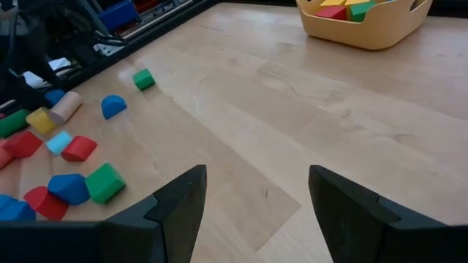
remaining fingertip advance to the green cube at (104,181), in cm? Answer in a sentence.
Moving straight along its axis, the tool tip reaches the level of the green cube at (104,181) after 11.2 cm.
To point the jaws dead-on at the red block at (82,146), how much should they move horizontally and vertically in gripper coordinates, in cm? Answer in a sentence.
The alignment correction needed for the red block at (82,146) in the gripper's own frame is 21.6 cm to the left and 7.4 cm down.
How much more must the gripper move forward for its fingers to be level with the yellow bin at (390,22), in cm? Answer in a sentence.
The axial distance from the jaws to the yellow bin at (390,22) is 18.0 cm.
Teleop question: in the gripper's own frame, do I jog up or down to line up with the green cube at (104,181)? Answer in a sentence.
In the gripper's frame, pointing straight at the green cube at (104,181) requires the gripper to move down.
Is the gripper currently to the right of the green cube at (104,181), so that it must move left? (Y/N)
Y
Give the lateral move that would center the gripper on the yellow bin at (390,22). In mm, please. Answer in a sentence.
With respect to the gripper tips, the lateral displacement of the yellow bin at (390,22) is 154 mm to the right.
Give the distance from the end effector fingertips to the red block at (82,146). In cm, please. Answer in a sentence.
The straight-line distance between the gripper tips and the red block at (82,146) is 30.0 cm.
